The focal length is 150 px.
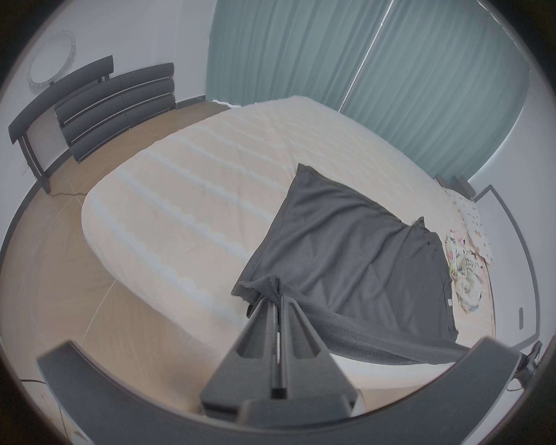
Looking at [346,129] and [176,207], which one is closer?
[176,207]

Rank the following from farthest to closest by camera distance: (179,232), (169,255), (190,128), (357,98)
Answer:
(357,98)
(190,128)
(179,232)
(169,255)

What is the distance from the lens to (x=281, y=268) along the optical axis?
197 millimetres

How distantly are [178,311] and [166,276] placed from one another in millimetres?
47

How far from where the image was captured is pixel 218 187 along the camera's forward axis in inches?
10.11

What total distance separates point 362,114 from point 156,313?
180.1 centimetres

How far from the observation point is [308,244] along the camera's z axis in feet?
0.748

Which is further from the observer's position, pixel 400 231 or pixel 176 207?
pixel 400 231

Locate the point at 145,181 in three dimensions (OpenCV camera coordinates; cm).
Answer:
(-24.3, -7.5, 21.6)

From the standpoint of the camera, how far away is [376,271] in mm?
233

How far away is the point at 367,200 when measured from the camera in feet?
1.119

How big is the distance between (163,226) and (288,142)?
39.2 cm

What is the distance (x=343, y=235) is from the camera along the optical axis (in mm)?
257

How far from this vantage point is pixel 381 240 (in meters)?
0.282

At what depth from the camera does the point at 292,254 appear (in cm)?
21.2

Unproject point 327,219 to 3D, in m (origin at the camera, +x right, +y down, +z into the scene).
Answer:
(0.094, -0.005, 0.268)

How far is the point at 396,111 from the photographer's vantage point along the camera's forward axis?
94.8 centimetres

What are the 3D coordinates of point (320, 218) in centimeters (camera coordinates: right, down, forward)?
(7.6, -0.7, 26.0)

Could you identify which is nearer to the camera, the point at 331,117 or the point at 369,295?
the point at 369,295

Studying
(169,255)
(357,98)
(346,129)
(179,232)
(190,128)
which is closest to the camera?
(169,255)

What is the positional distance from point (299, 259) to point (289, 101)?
3.134 ft

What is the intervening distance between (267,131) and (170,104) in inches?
68.79

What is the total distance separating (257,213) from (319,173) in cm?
19.3
